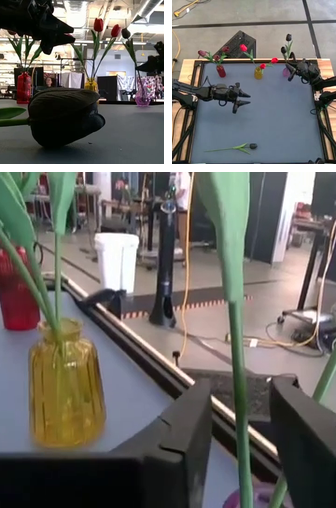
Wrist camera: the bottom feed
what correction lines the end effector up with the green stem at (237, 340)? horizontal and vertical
0.1 inches to the left, then 0.7 inches up.
